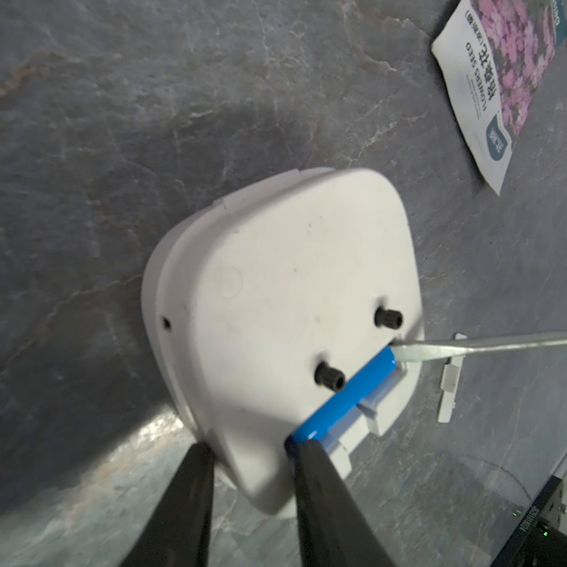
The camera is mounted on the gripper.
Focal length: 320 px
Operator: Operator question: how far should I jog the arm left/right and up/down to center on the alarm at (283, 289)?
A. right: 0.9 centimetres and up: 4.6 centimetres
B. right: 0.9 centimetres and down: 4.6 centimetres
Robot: A. right: 0.9 centimetres and up: 4.6 centimetres
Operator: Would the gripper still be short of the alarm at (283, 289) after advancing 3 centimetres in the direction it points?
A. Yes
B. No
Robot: B. No
